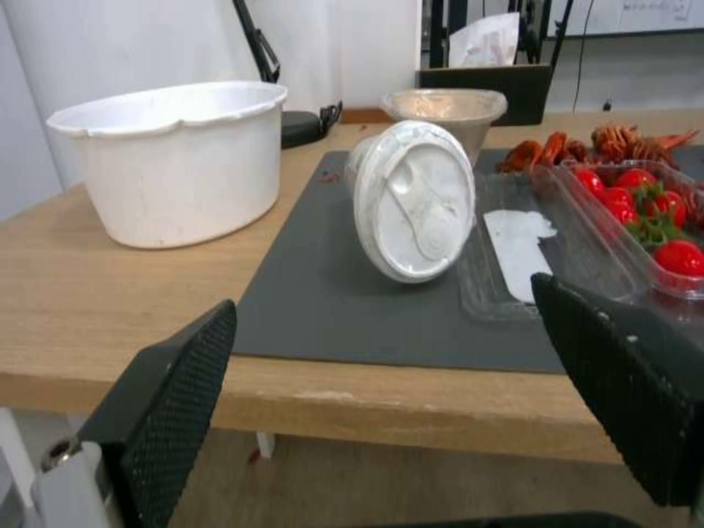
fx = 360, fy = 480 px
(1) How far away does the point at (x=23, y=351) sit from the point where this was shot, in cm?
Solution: 24.3 centimeters
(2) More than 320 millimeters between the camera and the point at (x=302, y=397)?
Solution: No
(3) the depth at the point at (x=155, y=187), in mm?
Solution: 310 millimeters
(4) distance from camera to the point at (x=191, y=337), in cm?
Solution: 9.0 centimeters
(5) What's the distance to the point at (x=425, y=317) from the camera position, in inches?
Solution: 9.4 inches
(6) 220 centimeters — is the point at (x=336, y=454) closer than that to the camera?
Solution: Yes
